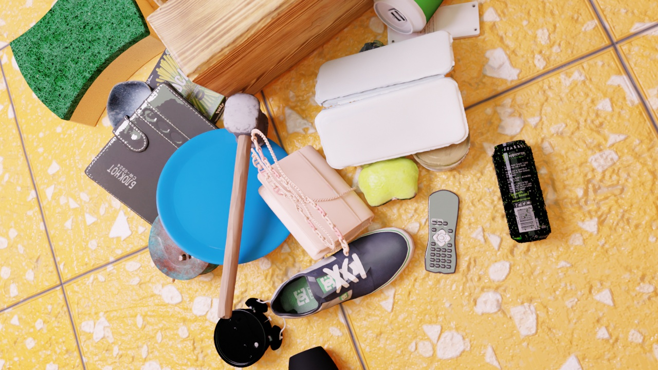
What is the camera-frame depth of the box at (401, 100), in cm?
66.9
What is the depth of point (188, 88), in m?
0.807
